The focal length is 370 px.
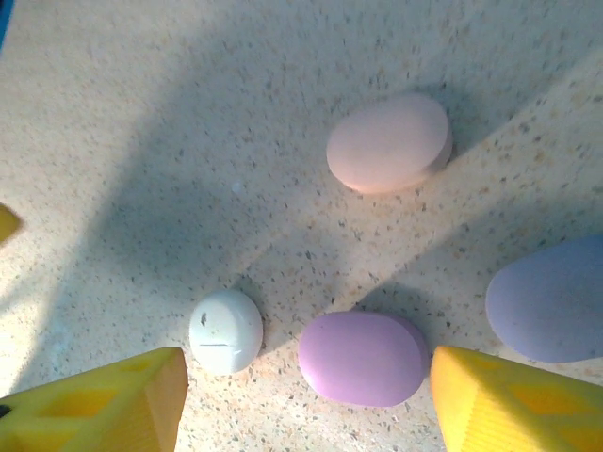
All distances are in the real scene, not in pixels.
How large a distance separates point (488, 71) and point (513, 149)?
42 millimetres

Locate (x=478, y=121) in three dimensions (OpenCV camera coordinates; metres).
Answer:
(0.085, -0.052, 0.177)

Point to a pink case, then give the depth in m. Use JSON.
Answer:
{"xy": [388, 142], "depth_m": 0.171}

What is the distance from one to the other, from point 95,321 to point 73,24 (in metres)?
0.316

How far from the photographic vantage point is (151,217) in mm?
285

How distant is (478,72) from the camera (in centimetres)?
18.0

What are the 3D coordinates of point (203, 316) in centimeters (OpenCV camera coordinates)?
(-5.8, 5.1, 21.7)

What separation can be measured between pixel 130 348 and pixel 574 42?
0.324 meters

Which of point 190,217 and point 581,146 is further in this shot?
point 190,217

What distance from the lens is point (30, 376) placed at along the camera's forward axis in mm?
338

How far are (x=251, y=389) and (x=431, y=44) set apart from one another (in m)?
0.218

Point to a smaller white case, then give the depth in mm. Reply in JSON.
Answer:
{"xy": [226, 330], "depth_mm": 207}

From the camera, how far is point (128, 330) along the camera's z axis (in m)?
0.280

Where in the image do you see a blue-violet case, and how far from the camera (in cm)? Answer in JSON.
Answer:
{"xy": [551, 298], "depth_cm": 13.1}

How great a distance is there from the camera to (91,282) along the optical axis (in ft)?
1.021

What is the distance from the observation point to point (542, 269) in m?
0.134

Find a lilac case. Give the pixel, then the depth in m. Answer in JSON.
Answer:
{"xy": [364, 358], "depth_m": 0.161}

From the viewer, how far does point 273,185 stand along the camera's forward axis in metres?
0.231

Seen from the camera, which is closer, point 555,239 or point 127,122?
point 555,239

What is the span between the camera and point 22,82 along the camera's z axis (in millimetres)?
433

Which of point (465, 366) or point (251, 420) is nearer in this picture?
point (465, 366)
